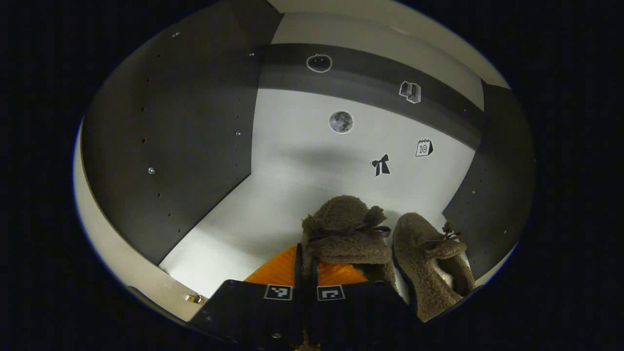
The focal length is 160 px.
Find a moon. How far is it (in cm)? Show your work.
Position in the image: (341, 122)
Edge pixels: (328, 122), (354, 122)
Span in pixels = 354 - 328 = 26 px
Physical span ≈ 4.1 cm
Distance from the camera = focal length * physical span / span in pixels = 160 * 4.1 / 26 = 25.2 cm
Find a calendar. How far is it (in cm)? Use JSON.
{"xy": [424, 147], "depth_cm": 23.2}
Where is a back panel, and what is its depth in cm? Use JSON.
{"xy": [302, 146], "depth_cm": 26.6}
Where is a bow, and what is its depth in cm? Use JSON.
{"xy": [381, 163], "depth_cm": 26.8}
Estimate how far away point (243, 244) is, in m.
0.154
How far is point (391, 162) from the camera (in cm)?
26.3
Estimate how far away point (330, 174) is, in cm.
29.6
